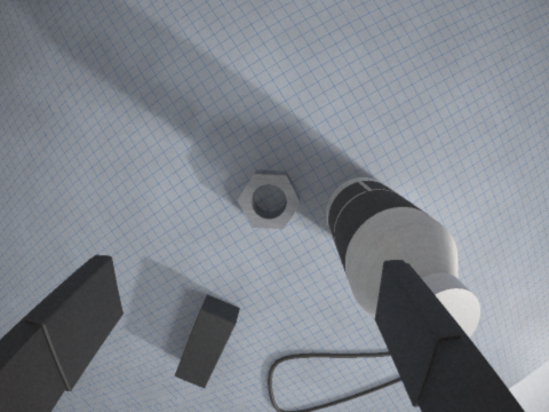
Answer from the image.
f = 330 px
The nut at (269, 216) appears at a camera distance of 24.1 cm.
Depth comparison of the block at (207, 341) and the bottle at (395, 235): the farther is the block.
The camera sees pixel (203, 127) at a depth of 24.1 cm.
Between pixel (93, 248) and pixel (420, 85), the one more in the foreground is pixel (420, 85).
The camera's distance to pixel (285, 280) comes out to 26.9 cm.
The distance from the camera to pixel (71, 60) is 23.0 cm.
